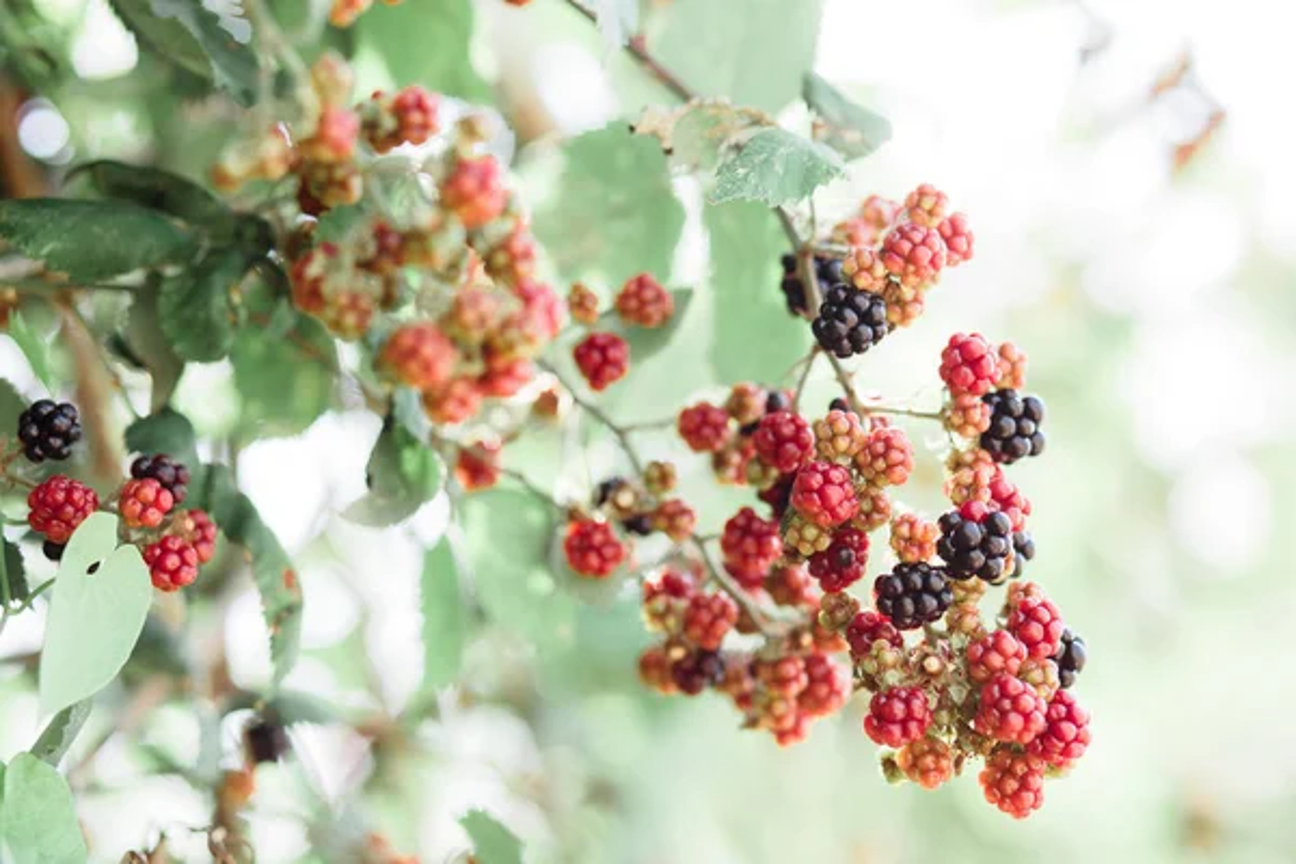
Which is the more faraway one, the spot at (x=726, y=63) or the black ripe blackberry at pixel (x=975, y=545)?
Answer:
The spot at (x=726, y=63)
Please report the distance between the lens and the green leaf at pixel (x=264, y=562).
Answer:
476 millimetres
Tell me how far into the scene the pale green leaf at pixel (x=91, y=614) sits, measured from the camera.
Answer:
417 millimetres
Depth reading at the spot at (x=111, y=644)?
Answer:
418 millimetres
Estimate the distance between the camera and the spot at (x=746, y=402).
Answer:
491 millimetres
